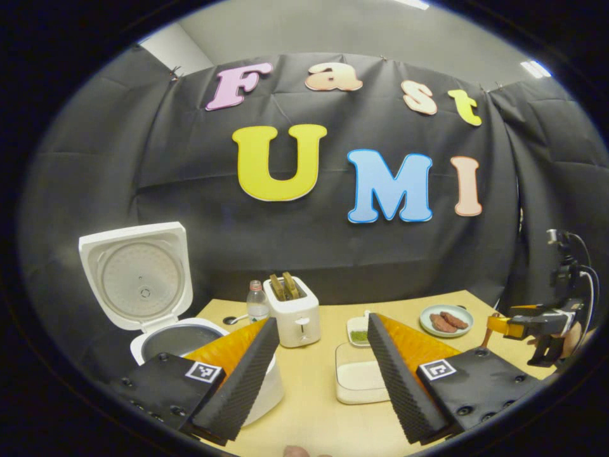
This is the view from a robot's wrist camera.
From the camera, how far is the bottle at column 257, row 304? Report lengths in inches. 22
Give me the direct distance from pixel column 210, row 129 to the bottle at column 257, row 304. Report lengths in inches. 31
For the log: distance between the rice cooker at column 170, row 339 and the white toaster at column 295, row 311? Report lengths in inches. 14
